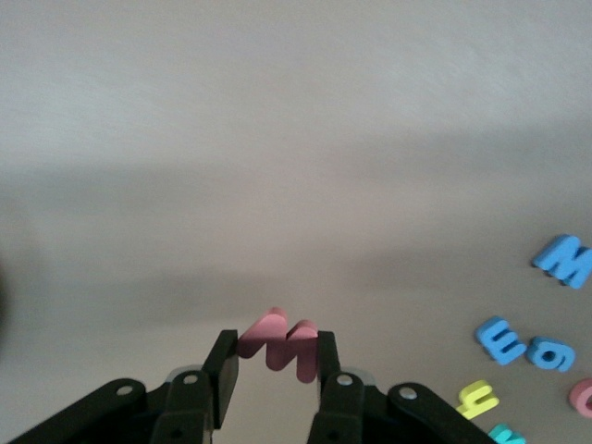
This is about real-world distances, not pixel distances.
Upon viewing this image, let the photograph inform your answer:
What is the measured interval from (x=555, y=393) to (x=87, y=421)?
0.35 meters

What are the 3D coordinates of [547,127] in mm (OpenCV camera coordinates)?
(168, -67, 241)

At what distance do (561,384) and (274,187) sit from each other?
288 mm

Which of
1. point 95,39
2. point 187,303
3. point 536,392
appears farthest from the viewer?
point 536,392

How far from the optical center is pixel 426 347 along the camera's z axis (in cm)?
28.2

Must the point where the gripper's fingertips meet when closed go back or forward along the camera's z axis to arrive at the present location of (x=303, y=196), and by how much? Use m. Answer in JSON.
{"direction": "forward", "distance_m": 0.084}

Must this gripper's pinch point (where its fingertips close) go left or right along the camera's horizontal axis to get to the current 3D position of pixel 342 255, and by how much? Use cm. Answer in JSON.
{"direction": "right", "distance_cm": 4.2}

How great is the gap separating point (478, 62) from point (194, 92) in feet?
0.60

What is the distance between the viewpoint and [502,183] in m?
0.25

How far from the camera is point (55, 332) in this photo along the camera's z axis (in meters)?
0.27

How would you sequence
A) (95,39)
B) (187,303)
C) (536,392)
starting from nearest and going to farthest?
1. (95,39)
2. (187,303)
3. (536,392)

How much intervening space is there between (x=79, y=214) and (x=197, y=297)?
0.10 metres

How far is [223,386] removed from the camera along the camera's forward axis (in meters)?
0.13

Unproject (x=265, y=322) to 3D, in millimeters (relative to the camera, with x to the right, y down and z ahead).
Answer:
(-13, 39, 146)

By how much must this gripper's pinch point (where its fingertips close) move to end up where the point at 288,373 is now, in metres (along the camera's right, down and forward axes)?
(0.002, 0.055, 0.121)

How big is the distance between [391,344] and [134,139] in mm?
240

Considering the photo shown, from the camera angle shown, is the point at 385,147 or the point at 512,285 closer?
the point at 385,147

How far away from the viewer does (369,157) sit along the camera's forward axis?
0.24m

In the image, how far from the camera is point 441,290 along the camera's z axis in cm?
27.0

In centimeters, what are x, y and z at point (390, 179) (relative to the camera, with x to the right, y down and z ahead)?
(6.3, -3.2, 24.7)

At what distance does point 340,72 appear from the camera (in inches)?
8.98

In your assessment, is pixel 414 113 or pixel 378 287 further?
pixel 378 287

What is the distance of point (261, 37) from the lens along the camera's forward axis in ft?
0.73

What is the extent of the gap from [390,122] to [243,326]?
0.18 metres

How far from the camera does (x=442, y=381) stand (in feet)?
0.95

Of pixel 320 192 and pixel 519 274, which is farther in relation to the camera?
pixel 519 274

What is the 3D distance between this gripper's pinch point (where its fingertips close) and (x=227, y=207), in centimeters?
12.0
